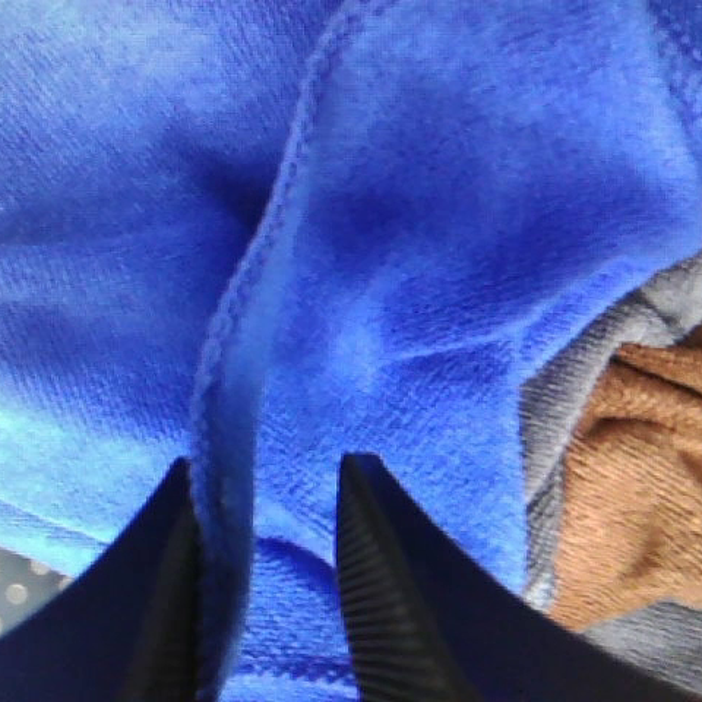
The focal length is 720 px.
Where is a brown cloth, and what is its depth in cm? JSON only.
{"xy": [651, 511], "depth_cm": 14.6}
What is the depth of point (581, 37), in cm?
9.7
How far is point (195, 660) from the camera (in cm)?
10.0
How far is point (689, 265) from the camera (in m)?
0.140
